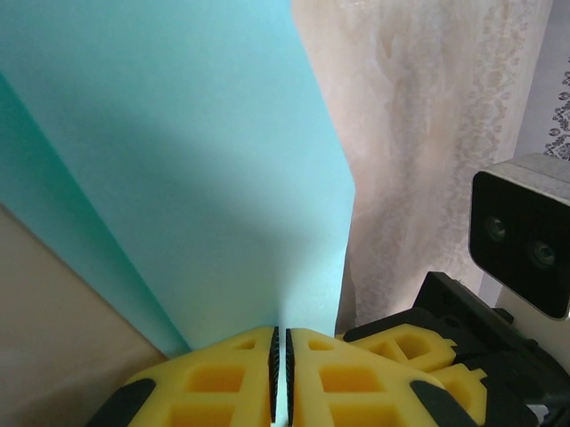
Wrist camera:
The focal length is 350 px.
Question: What's the camera-distance offset of point column 510, row 302 beyond point column 500, row 207? [inches] Digits only.
Answer: 1.0

Question: the depth at point column 346, row 365? [inches] Digits only.
Answer: 2.8

Question: I want to know how far point column 297, row 58 is from the camera. [inches] Digits only.
Answer: 3.4

Question: Any idea how far point column 510, row 302 is from point column 375, row 289? [inches] Digits only.
Answer: 2.3

Question: Depth-wise, which is further back, point column 551, row 163 or point column 375, row 289?
Answer: point column 375, row 289

Question: Let me know whether point column 423, row 323 is farther from the camera than 3 inches.
Answer: Yes.

